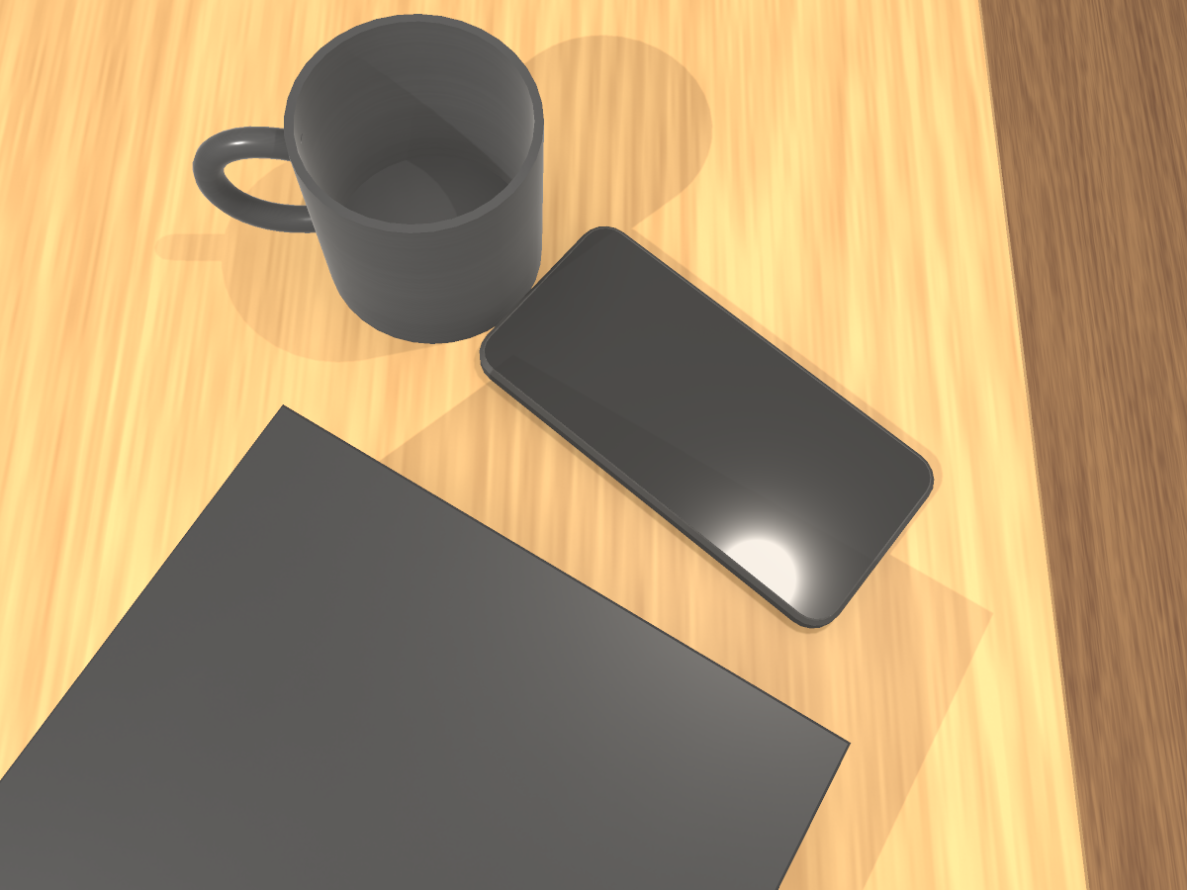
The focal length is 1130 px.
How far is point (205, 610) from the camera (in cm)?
29.3
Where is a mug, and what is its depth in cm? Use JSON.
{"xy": [407, 160], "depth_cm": 43.6}
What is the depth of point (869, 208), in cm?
44.4
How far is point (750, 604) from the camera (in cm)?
38.9
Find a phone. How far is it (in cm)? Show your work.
Location: (708, 424)
Opposite edges: (537, 283), (881, 558)
Size in the image = √((881 − 537)² + (558 − 283)²) = 440 px
Physical size ≈ 15.8 cm
Distance from the camera = focal length × physical size / size in the image = 1130 × 15.8 / 440 = 40.6 cm
